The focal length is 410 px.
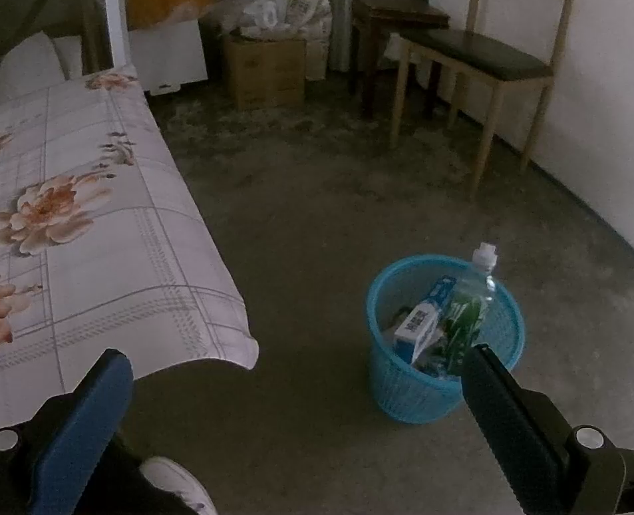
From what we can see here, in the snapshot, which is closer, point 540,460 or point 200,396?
point 540,460

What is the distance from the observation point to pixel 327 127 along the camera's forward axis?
4.705ft

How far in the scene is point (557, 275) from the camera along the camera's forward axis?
957 mm

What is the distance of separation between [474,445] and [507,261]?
513 millimetres

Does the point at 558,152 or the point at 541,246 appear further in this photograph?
the point at 558,152

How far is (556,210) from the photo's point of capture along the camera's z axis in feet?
3.806

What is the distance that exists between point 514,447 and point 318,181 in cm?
113.4

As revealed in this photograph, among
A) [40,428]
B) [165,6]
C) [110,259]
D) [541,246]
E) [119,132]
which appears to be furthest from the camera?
[165,6]

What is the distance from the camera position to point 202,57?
152.9 centimetres

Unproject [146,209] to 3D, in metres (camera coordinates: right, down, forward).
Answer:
(-0.141, -0.039, 0.316)

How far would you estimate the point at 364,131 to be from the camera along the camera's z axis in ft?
4.683

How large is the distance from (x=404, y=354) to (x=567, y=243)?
0.823 metres

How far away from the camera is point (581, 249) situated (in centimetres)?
103.5

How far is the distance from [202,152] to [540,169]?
3.872ft

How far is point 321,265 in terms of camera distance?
3.095 feet

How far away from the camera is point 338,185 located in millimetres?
1167

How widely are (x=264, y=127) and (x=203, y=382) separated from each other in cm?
98.7

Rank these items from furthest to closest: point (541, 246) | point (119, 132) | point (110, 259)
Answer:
point (541, 246), point (119, 132), point (110, 259)

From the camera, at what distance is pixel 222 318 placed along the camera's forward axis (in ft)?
0.869

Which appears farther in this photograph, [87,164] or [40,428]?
[87,164]

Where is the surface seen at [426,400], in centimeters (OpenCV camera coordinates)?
(16.4, 21.3, 57.3)

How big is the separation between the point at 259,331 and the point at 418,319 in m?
0.358

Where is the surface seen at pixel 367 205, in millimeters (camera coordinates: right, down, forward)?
(139, -142, 1111)
